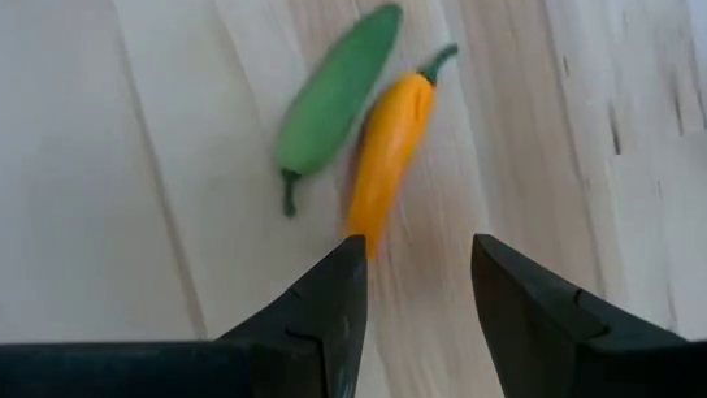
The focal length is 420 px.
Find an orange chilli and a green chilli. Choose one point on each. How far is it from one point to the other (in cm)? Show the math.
Orange chilli: at (387, 160), depth ≈ 11.0 cm
Green chilli: at (339, 90), depth ≈ 10.8 cm
Difference across the image ≈ 2.2 cm
Depth difference = 11.0 - 10.8 = 0.2 cm
Straight-line distance = √(difference across the image² + depth difference²) = √(2.2² + 0.2²) = 2.2 cm
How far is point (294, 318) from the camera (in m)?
0.07
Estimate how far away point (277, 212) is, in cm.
11.6
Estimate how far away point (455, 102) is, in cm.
12.6
